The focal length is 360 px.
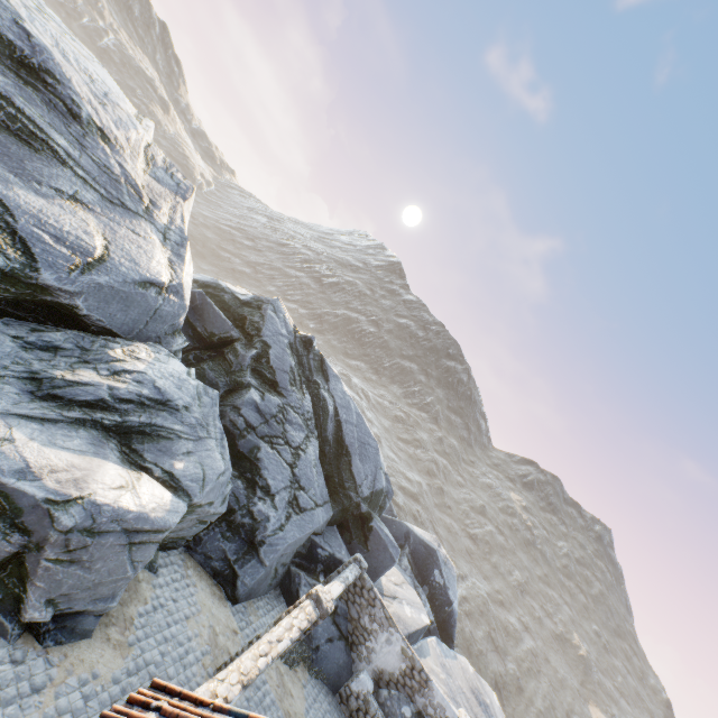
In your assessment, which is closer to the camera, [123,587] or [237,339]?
[123,587]

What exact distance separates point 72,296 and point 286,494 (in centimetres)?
912

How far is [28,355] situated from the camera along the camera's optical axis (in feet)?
26.2

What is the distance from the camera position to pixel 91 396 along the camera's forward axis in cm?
811

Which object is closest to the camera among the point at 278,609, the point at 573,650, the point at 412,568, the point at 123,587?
the point at 123,587

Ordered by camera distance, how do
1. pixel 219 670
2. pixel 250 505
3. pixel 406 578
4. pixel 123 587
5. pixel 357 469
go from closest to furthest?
pixel 123 587 < pixel 219 670 < pixel 250 505 < pixel 357 469 < pixel 406 578

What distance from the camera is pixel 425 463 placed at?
6328 centimetres

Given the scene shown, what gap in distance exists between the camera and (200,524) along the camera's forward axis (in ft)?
34.7

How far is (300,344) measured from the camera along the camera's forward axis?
19.0 m

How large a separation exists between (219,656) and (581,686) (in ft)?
216

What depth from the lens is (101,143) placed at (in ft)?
36.3

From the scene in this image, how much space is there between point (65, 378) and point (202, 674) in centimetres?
781

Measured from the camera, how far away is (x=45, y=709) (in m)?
5.82

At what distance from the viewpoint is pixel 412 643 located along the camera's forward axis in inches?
680

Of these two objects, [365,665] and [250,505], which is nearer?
[250,505]

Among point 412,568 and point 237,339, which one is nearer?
point 237,339

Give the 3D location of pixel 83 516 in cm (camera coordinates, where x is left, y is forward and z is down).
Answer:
(492, 641, 281)

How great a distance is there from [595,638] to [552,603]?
14.1 meters

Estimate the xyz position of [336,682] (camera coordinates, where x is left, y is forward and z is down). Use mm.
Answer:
(843, 13164, 11868)

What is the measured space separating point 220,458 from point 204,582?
4.07m

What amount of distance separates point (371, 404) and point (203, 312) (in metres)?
51.6

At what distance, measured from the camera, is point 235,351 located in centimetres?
1600

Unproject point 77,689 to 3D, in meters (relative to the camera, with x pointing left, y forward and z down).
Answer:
(5.00, 6.38, 5.87)
